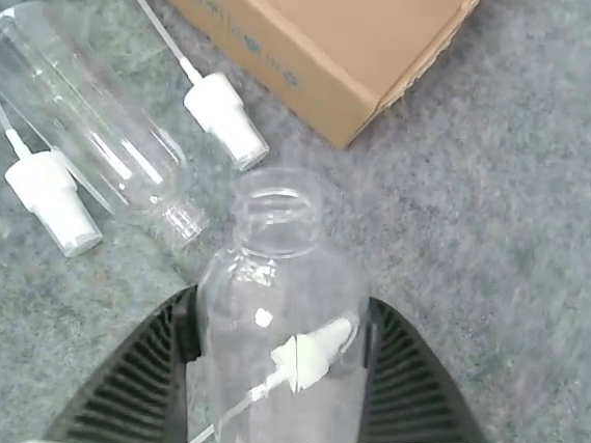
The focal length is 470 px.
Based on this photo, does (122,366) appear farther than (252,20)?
No

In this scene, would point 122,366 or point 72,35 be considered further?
point 72,35

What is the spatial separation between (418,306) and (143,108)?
162 millimetres

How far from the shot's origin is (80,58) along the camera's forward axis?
224 mm

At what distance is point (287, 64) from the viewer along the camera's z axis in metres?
0.199

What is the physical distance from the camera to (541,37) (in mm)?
260

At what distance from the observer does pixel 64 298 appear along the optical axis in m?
0.204

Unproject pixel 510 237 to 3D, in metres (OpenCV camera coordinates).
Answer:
(0.108, 0.008, 0.236)

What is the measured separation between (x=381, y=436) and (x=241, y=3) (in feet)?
0.546

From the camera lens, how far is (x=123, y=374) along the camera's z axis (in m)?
0.098

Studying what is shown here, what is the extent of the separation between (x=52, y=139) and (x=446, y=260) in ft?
0.639

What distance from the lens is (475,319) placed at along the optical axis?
0.743 feet

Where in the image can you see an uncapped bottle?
(279, 248)

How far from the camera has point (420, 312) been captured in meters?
0.224

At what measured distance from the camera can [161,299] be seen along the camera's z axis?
0.209 metres

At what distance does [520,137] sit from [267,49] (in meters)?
0.140

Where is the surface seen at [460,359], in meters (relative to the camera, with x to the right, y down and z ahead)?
(0.078, 0.066, 0.222)

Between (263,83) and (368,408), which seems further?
(263,83)
